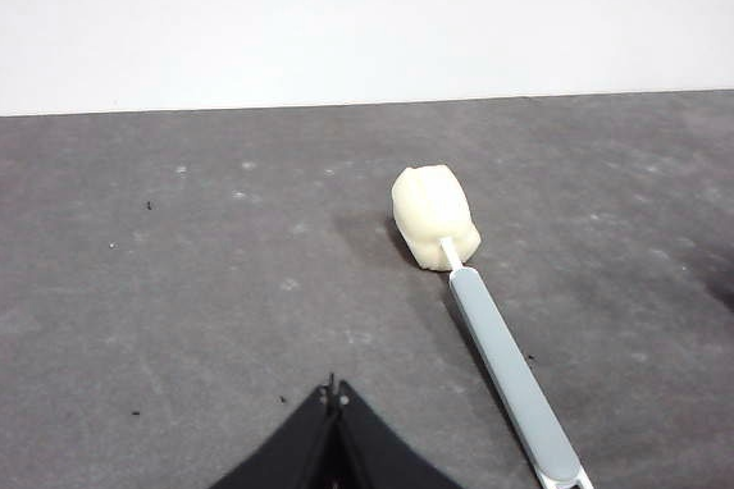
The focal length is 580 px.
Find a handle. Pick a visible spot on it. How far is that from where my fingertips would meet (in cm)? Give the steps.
Where the fingertips would meet: pixel (333, 399), depth: about 13.3 cm
Handle: pixel (559, 470), depth: about 25.6 cm
Ahead = object depth - fingertip depth = 25.6 - 13.3 = 12.3 cm
Right of the fingertips: about 9.8 cm
Down from the fingertips: about 5.5 cm
Straight-line distance = sqrt(ahead^2 + right^2 + down^2) = sqrt(12.3^2 + 9.8^2 + 5.5^2) = 16.7 cm
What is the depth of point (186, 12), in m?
0.662
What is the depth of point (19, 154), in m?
0.576
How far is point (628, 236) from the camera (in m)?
0.477
